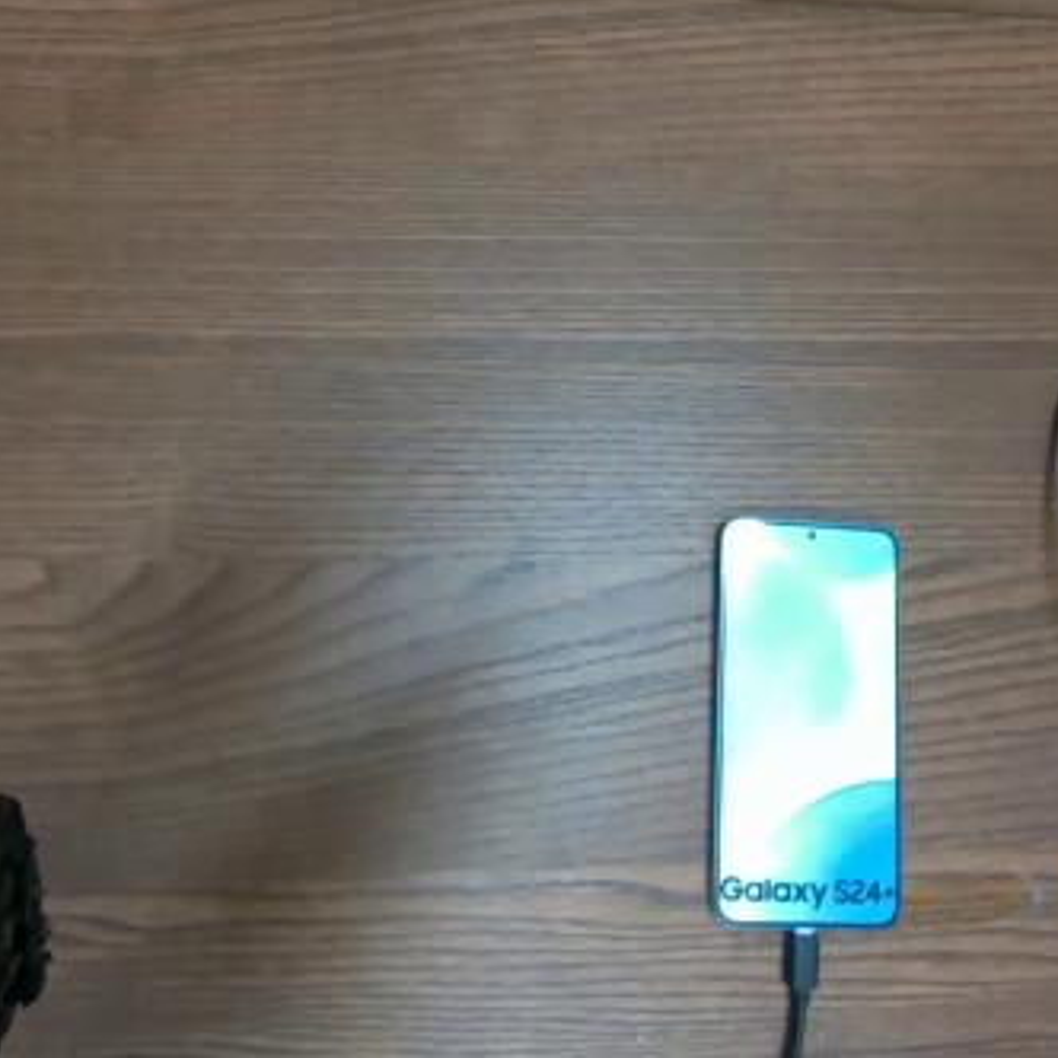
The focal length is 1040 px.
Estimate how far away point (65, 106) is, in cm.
42.1
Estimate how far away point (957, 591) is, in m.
0.44
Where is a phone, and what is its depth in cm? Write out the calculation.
Pixel: (807, 785)
Endpoints: (806, 524), (806, 925)
Size in the image = 925 - 524 = 401 px
Real size ~ 15.7 cm
Depth = focal length * real size / size in the image = 1040 * 15.7 / 401 = 40.7 cm
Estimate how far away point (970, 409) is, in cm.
45.1
